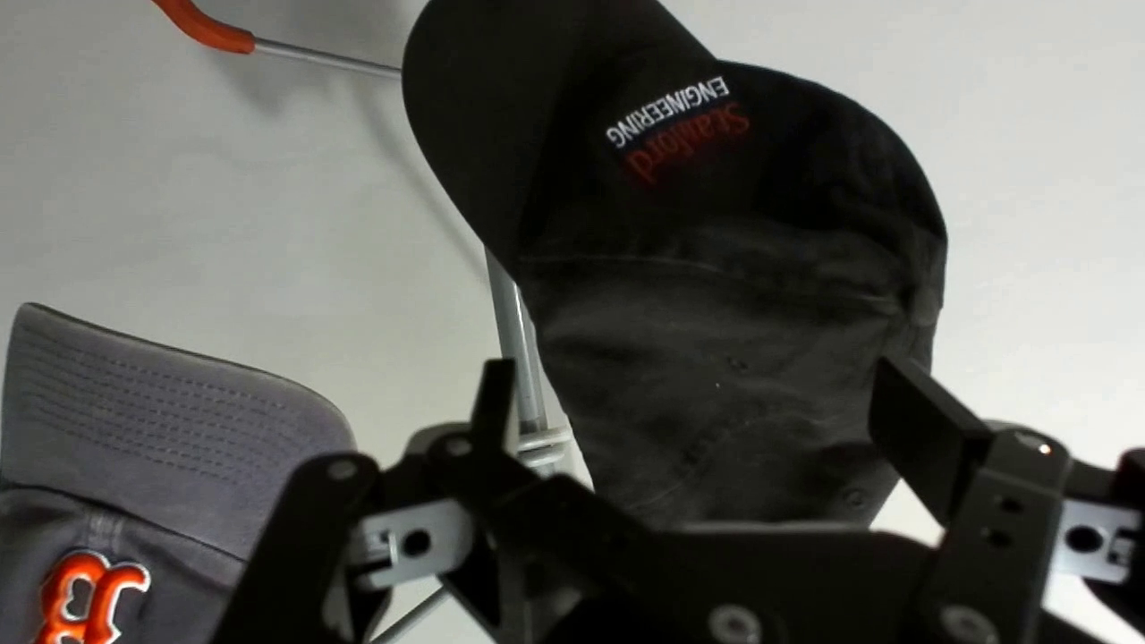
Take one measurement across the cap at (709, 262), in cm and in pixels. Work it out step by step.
Physical span ≈ 15.8 cm
Opposite edges: (500, 262), (945, 262)
Apparent span = 945 - 500 = 445 px
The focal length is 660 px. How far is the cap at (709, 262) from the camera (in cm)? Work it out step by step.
Distance from the camera = focal length * physical span / apparent span = 660 * 15.8 / 445 = 23.4 cm
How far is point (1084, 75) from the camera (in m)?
0.64
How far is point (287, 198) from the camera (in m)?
0.72
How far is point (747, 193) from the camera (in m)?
0.25
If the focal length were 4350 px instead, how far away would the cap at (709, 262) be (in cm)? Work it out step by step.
Distance from the camera = focal length * physical span / apparent span = 4350 * 15.8 / 445 = 154.4 cm
